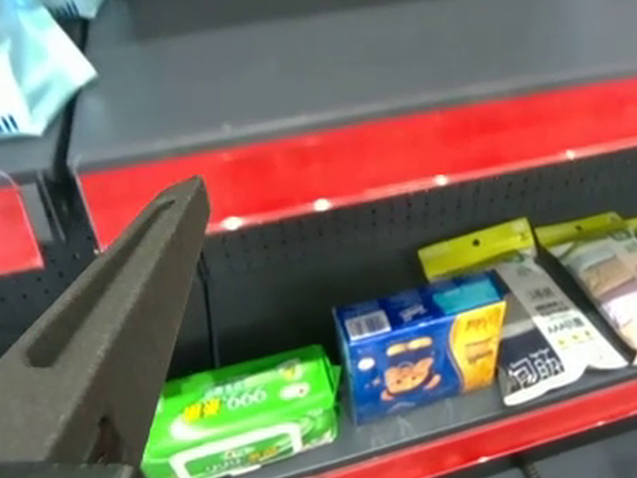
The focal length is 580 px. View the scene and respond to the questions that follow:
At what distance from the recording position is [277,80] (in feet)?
1.083

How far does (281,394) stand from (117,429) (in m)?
0.471

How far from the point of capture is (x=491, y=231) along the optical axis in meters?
0.748

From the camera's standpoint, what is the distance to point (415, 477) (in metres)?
0.624

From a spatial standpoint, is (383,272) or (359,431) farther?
(383,272)

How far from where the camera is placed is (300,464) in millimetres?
596

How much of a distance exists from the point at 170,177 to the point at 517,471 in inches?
34.21

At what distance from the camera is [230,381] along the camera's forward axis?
564 mm

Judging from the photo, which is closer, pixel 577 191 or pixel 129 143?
pixel 129 143

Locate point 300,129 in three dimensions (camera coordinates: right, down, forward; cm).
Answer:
(-0.8, -5.5, 29.3)

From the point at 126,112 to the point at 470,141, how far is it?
7.18 inches

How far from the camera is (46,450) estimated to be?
7.3 centimetres

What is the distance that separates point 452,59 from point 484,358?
0.358 m

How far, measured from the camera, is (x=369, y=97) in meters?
0.305

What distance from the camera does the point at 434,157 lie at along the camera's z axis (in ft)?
1.000

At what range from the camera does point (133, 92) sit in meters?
0.334

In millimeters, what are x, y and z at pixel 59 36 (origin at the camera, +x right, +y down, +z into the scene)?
(-138, -110, 328)

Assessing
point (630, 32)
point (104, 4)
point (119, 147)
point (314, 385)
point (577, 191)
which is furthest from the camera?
point (577, 191)

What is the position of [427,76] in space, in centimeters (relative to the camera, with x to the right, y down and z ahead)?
(6.1, -9.1, 31.8)

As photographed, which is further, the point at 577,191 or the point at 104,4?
the point at 577,191

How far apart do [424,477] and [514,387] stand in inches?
5.44

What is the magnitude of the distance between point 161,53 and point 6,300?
1.414 ft

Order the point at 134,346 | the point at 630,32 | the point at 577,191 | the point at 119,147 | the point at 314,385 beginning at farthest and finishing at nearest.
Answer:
the point at 577,191 > the point at 314,385 > the point at 630,32 > the point at 119,147 > the point at 134,346
